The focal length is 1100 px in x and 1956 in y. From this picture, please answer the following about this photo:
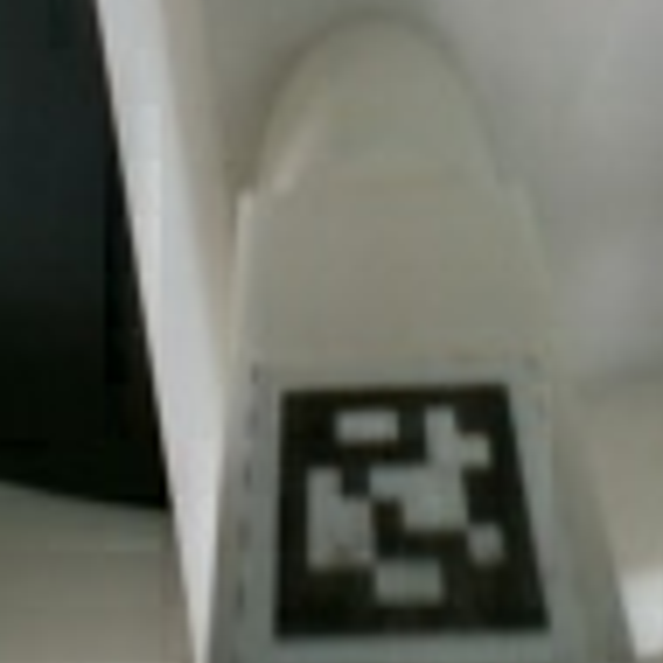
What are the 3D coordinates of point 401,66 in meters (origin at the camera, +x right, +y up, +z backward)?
(0.009, 0.019, -0.138)

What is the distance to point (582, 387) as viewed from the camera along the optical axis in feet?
0.516

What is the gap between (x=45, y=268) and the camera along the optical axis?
0.506 ft

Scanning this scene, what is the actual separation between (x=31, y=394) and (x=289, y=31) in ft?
0.160

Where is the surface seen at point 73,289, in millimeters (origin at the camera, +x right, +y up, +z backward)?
(-36, 3, -155)

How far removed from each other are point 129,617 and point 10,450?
2.4 cm

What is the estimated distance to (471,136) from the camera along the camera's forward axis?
0.461ft

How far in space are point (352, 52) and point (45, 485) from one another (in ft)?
0.196

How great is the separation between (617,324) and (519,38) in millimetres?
28

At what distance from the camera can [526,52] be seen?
0.145 metres

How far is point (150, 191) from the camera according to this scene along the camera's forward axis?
0.400 ft

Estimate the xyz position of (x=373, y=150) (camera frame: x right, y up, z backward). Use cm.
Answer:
(0.5, 1.2, -12.5)

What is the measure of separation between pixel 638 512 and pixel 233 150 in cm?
5.9

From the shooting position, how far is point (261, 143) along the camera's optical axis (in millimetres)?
147

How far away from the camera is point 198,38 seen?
0.455 feet

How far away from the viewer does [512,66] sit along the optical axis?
14.5 cm

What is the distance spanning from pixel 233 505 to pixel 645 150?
0.088 m

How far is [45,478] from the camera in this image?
0.162 m
